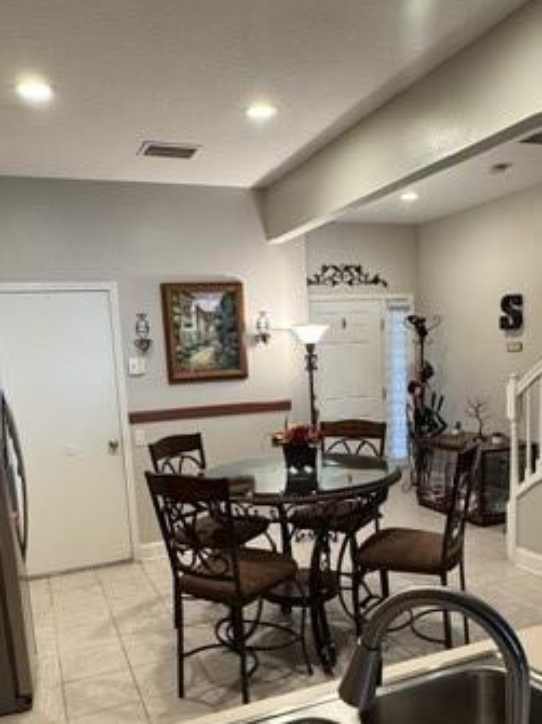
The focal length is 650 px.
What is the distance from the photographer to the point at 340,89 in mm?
3404

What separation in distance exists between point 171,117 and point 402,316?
11.9 feet

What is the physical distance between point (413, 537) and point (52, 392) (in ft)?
9.01

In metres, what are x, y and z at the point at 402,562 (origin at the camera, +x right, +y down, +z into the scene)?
(0.63, 0.96, 3.00)

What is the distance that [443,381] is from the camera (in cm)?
651

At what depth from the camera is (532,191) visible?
5.54m

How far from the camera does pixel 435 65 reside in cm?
322

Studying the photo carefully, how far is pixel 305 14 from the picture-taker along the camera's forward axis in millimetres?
2694

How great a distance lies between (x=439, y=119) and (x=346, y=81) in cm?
48

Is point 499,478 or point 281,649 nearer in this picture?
point 281,649

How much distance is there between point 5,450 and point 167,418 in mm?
2137

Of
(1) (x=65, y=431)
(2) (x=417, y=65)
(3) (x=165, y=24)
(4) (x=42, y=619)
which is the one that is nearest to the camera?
(3) (x=165, y=24)

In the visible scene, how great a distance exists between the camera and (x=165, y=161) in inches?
174

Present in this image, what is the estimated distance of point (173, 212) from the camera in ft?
16.5

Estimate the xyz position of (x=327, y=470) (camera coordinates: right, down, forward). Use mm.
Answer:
(312, 613, 3572)

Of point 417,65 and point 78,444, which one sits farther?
point 78,444

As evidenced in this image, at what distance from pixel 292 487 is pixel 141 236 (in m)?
2.57

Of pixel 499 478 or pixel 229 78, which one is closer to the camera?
pixel 229 78

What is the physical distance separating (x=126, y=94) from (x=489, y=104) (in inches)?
65.2

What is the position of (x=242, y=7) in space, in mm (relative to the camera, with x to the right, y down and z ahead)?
(-102, -1274, 2620)

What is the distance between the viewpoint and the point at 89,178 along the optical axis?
15.6 ft

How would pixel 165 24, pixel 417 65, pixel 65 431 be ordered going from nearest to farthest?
1. pixel 165 24
2. pixel 417 65
3. pixel 65 431

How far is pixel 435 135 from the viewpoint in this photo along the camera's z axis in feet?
10.7
